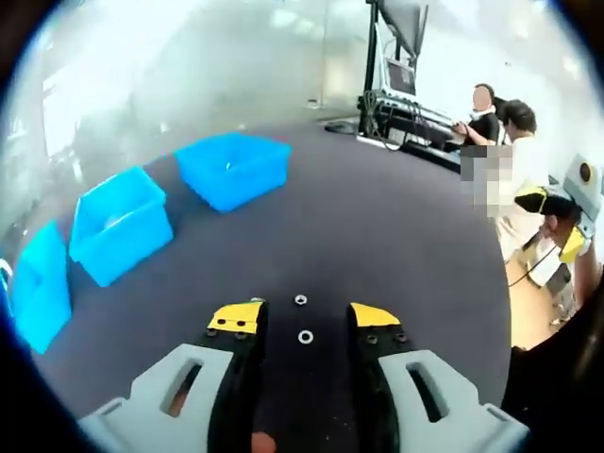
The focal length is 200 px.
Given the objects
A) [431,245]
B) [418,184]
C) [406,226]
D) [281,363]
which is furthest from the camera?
[418,184]

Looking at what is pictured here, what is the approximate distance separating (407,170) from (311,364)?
382mm

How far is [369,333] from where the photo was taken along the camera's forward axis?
0.235 feet

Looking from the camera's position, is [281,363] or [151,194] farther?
[151,194]

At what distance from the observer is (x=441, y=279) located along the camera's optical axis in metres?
0.154

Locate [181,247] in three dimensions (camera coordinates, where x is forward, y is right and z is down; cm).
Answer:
(16.7, -12.4, 3.0)

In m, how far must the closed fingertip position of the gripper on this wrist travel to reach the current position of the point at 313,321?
0.022

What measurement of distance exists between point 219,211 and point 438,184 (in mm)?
379

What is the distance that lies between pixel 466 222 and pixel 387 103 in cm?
44.1

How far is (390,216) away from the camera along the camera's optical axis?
0.755ft

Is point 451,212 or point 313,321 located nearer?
point 313,321

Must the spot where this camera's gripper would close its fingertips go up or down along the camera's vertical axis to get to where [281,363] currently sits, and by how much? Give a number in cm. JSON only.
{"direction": "down", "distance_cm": 4.0}

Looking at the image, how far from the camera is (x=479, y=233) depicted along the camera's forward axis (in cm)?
21.4

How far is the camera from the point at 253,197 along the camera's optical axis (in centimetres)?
24.3

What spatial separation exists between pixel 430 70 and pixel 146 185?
256.9 centimetres

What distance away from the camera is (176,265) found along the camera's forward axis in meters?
0.150

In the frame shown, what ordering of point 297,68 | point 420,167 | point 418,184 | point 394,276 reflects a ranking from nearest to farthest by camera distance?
1. point 394,276
2. point 418,184
3. point 420,167
4. point 297,68

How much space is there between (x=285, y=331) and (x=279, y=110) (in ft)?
2.478

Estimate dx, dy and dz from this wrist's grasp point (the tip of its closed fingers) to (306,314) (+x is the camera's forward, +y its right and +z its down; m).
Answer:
(0.005, 0.001, 0.018)

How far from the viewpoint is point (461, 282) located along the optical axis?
149 millimetres

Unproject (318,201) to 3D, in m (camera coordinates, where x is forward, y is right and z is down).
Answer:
(0.247, 0.013, -0.019)

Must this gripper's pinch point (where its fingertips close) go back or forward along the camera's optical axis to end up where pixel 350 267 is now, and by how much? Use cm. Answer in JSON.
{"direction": "forward", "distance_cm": 4.2}

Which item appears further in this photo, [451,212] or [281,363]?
[451,212]

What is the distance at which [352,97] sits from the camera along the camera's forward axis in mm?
1095

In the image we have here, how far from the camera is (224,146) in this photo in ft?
1.036

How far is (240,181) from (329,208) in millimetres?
109

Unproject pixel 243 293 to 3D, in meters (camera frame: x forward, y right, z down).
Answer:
(0.139, -0.048, 0.057)
